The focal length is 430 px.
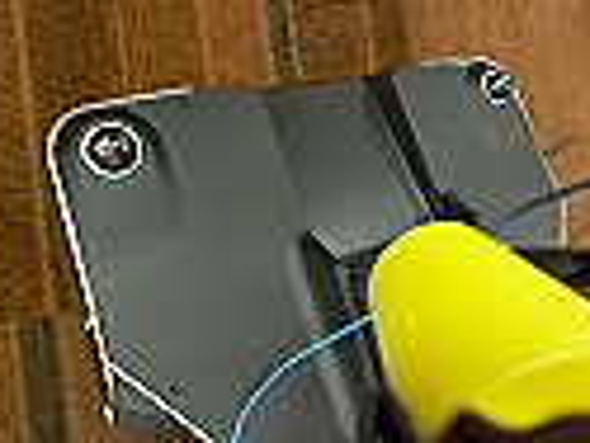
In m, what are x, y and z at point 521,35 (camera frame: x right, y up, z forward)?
(0.551, 0.454, 1.000)

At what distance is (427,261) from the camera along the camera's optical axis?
16.2 centimetres

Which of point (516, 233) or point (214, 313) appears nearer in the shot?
point (214, 313)

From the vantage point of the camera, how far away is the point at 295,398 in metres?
0.405

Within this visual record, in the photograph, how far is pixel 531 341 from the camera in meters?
0.108

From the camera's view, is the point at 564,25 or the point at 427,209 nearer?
the point at 427,209

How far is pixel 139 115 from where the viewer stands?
0.444m

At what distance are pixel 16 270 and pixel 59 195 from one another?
1.075ft

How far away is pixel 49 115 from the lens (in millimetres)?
698

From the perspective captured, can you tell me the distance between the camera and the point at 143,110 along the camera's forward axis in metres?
0.447

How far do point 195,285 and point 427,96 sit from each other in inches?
15.62

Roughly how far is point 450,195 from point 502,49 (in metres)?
0.659

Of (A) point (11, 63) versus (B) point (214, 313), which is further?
(A) point (11, 63)

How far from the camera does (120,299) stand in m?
0.403

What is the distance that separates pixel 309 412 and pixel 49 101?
2.032ft

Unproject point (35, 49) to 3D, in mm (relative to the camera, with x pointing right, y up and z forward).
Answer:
(-408, 273, 705)

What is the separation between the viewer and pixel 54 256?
0.676m

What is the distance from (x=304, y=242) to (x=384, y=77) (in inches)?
11.23

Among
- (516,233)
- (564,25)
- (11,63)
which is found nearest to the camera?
(516,233)

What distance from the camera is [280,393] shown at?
40.4 centimetres

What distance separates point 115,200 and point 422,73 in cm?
43.0

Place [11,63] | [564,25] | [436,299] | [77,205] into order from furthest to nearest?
[564,25]
[11,63]
[77,205]
[436,299]

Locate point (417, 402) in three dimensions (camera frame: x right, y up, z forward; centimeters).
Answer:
(3.6, -5.3, 12.2)
